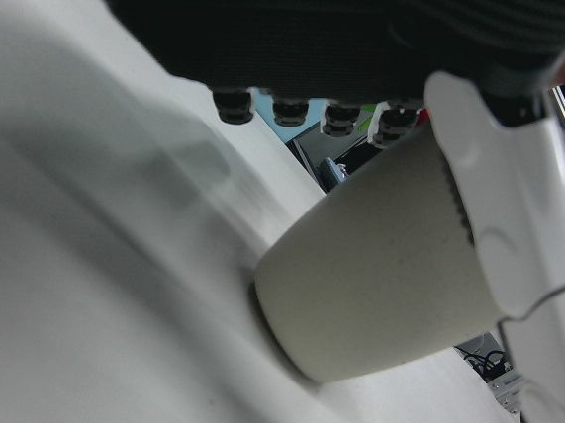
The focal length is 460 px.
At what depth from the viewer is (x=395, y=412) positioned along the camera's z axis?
9.05 inches

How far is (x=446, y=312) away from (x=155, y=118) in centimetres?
14.7

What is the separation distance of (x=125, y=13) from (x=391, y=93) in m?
0.052

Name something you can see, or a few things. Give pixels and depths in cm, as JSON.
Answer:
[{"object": "cup", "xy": [384, 269], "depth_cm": 12.8}]

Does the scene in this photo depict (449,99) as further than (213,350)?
No

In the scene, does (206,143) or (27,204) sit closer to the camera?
(27,204)

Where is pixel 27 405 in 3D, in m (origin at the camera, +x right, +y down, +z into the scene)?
(-0.039, 0.030, 0.071)

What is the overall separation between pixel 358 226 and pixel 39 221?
8.1 cm

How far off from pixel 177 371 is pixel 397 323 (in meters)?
0.062

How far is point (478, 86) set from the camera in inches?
2.86

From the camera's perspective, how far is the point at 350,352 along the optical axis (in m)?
0.142

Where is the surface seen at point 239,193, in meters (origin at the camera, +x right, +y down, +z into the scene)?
(-0.022, -0.010, 0.243)

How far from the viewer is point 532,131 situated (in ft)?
0.238

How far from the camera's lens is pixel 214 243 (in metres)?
0.171

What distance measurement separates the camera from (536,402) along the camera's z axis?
0.266 feet

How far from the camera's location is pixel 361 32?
8.0 cm

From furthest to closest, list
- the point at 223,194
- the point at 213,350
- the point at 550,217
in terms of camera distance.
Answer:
1. the point at 223,194
2. the point at 213,350
3. the point at 550,217

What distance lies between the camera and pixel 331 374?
0.151m
